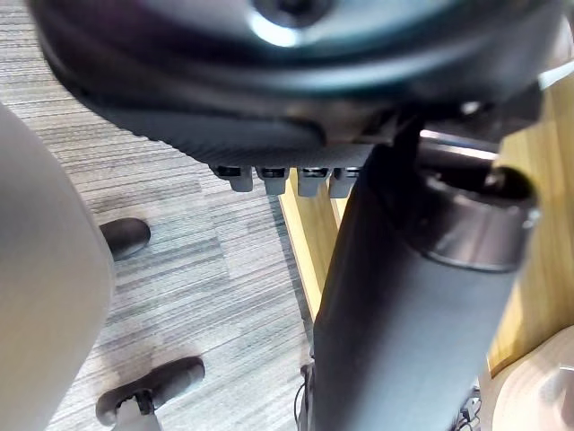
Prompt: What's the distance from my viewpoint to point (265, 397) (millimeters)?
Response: 616

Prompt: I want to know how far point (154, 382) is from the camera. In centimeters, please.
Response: 49.1

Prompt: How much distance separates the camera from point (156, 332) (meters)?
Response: 0.513

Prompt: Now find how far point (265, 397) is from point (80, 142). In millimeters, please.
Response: 633

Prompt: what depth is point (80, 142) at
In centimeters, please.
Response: 45.5

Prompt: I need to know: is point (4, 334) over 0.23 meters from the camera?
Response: Nope.

